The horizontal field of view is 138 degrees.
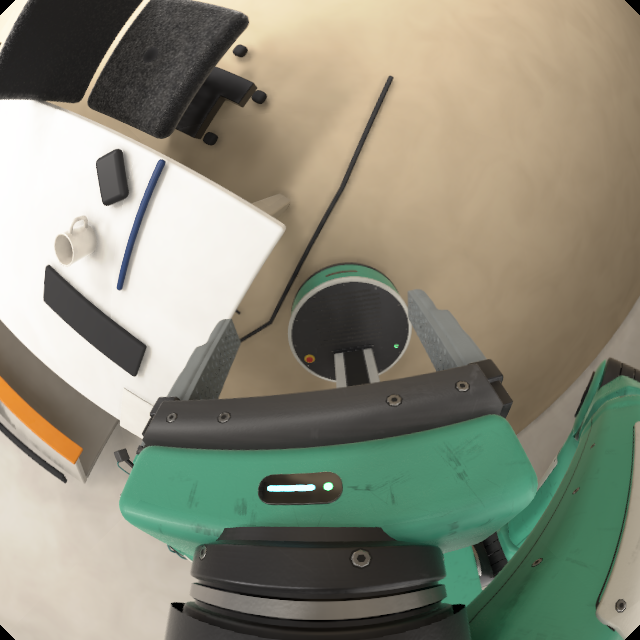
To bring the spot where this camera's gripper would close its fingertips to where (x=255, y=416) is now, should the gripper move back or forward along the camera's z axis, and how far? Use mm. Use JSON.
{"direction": "back", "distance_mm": 92}

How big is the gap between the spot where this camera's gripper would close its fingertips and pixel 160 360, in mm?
677

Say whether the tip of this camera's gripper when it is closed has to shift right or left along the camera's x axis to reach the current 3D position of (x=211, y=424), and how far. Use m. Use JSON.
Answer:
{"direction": "left", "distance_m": 0.033}

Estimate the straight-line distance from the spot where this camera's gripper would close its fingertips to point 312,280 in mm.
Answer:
1051

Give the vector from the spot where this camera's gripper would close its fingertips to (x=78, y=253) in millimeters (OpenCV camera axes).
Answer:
(-553, -151, 253)

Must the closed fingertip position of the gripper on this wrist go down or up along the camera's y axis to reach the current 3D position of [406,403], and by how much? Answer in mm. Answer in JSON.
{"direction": "down", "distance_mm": 24}

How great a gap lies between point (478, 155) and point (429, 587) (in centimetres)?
151.5

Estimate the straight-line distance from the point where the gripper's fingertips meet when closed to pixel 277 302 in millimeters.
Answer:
1272

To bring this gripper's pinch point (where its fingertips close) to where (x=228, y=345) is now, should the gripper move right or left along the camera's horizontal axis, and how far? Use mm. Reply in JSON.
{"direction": "left", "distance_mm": 55}

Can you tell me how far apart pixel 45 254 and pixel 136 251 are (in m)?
0.406

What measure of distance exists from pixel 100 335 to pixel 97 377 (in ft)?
0.850

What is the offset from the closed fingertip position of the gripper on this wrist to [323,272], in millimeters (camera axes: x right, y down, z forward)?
(16, -216, 1038)

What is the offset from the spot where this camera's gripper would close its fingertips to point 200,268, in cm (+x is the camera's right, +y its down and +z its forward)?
(-25.7, -11.0, 36.1)

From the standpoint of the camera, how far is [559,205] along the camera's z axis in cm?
105.9

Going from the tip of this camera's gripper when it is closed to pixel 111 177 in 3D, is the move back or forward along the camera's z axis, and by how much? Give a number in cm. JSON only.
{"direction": "forward", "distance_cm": 21.7}

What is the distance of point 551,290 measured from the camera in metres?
1.348

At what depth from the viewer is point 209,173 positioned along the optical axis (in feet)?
3.491

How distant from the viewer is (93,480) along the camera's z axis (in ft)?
3.196

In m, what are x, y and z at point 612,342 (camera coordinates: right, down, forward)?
(3.043, 0.234, 1.546)

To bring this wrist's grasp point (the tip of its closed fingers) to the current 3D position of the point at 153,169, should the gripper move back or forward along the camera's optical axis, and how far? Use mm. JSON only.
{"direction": "forward", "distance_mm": 247}
